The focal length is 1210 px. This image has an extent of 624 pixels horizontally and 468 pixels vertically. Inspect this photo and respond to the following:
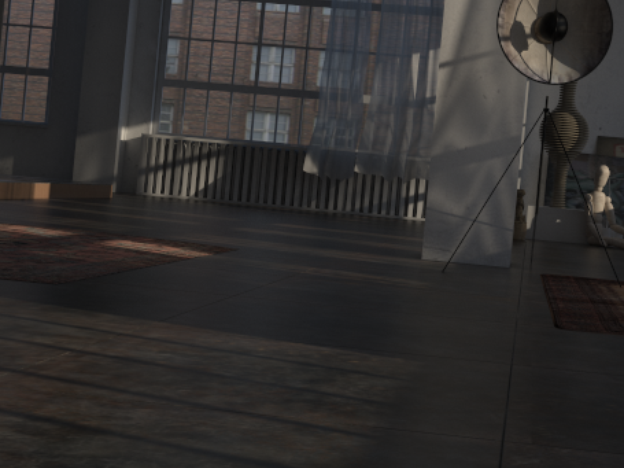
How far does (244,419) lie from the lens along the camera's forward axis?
2467mm

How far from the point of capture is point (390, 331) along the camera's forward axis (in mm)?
4069

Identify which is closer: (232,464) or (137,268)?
(232,464)

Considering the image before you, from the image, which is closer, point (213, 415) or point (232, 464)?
point (232, 464)

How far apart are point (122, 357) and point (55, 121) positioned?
15.3 meters

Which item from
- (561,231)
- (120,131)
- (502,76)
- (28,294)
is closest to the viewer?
(28,294)

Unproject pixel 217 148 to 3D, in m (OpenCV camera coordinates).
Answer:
(-1.32, -1.20, 17.16)

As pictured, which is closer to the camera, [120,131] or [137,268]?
[137,268]

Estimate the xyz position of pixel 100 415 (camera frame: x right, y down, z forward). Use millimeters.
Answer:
(-404, 348, 2407)

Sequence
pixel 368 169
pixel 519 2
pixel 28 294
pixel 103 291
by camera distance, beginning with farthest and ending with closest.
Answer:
pixel 368 169, pixel 519 2, pixel 103 291, pixel 28 294

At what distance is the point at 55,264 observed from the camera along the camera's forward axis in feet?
17.9

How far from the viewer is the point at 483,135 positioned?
799 centimetres

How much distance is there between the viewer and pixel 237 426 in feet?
7.87

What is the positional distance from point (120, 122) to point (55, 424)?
50.5 feet

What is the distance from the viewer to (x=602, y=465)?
2277 mm

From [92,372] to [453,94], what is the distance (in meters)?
5.49

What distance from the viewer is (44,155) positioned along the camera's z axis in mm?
17946

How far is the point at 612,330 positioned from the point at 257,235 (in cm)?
495

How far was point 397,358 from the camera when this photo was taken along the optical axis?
345cm

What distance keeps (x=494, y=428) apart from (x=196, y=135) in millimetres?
15200

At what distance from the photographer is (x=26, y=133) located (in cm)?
1798

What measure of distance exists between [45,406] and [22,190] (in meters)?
10.3

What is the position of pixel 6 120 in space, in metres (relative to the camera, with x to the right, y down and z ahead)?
(-4.42, -1.66, 18.00)
